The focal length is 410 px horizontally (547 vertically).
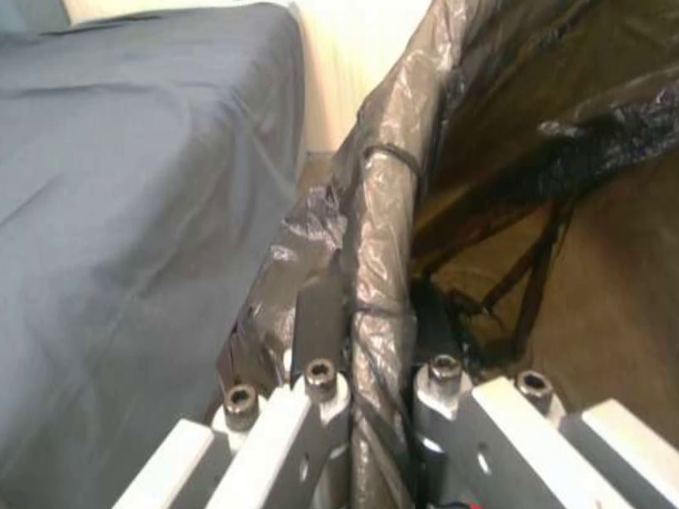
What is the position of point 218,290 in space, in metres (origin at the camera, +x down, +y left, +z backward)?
(0.032, 0.140, -0.471)

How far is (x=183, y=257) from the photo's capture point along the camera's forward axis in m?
0.42

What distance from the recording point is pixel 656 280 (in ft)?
0.68

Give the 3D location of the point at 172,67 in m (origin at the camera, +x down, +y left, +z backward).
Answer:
(-0.209, 0.250, -0.607)

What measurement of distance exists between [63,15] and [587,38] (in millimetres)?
1121

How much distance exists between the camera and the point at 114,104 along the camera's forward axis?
0.54 metres

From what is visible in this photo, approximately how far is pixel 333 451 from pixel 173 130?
0.45 meters

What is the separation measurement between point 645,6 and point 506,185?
0.07 meters

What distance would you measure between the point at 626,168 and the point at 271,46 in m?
0.59

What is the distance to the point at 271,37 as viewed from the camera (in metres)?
0.69

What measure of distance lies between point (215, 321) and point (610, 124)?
0.39 meters

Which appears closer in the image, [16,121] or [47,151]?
[47,151]

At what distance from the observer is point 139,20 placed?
0.82m

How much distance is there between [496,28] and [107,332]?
1.062 feet

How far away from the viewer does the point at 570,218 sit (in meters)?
0.22

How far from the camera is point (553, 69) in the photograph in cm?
17.3

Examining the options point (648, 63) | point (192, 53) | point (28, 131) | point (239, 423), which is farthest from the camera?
point (192, 53)

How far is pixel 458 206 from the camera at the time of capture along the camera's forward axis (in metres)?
0.20

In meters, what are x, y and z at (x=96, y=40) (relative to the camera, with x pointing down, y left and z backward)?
(-0.306, 0.463, -0.767)

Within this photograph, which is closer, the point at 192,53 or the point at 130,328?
the point at 130,328

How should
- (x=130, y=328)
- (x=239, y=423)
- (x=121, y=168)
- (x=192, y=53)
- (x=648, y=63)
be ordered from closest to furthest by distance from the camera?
(x=239, y=423) → (x=648, y=63) → (x=130, y=328) → (x=121, y=168) → (x=192, y=53)

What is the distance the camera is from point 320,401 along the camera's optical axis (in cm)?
9.8
